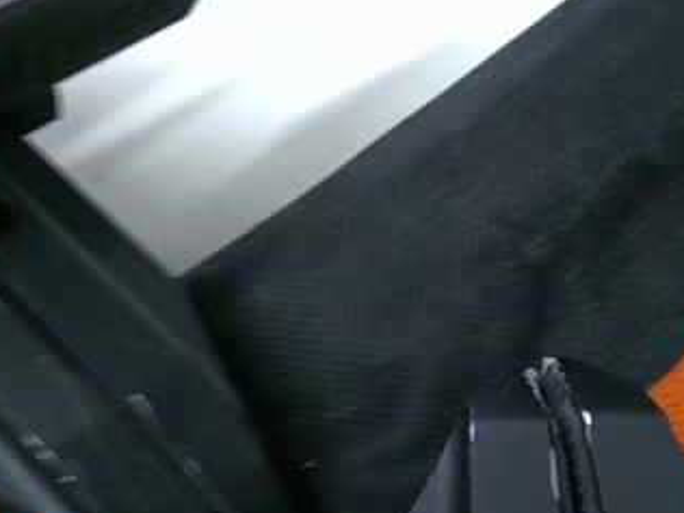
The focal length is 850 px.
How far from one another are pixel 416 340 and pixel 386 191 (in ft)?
0.100

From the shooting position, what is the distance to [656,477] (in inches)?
2.62

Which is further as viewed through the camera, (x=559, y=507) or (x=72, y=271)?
(x=72, y=271)

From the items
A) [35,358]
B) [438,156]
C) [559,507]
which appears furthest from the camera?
[438,156]

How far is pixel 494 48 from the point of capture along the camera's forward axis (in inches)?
6.04

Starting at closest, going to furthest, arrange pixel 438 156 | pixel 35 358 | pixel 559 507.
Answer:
pixel 559 507, pixel 35 358, pixel 438 156

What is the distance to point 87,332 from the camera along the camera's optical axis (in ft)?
0.340

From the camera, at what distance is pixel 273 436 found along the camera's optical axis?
10.8cm

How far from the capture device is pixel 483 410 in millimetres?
77

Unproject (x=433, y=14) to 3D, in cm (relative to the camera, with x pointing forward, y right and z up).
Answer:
(16.8, 1.8, 4.7)

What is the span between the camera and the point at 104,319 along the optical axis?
0.105 meters

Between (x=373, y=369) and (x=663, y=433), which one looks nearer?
(x=663, y=433)

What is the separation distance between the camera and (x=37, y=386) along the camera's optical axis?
0.099 metres

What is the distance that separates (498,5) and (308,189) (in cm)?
5.6

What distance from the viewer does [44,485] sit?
0.094 meters

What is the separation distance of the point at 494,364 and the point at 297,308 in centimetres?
2.9

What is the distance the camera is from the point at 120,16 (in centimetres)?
13.3

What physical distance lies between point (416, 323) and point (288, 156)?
53mm

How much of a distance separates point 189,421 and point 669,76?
0.085m

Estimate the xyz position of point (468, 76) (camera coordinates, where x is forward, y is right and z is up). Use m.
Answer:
(0.149, 0.022, 0.031)

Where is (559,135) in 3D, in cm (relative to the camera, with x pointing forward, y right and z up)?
(12.4, 3.2, 1.8)

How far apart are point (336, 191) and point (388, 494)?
0.186 ft

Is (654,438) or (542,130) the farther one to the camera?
(542,130)
